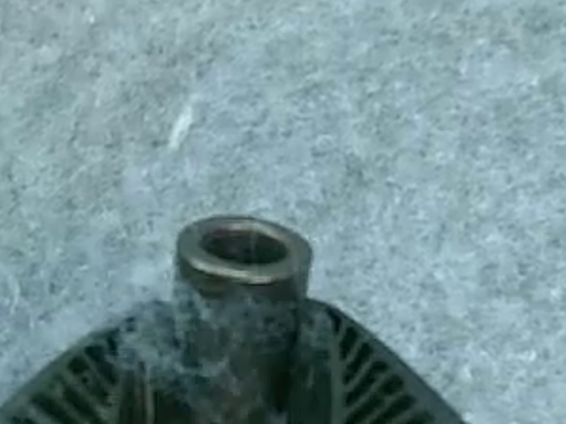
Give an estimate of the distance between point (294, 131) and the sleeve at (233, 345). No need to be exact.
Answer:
Estimated: 86 millimetres.
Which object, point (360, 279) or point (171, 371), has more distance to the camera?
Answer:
Probably point (360, 279).
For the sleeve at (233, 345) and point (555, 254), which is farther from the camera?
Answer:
Farther: point (555, 254)
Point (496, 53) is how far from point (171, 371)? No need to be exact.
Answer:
I'd say 107 millimetres.
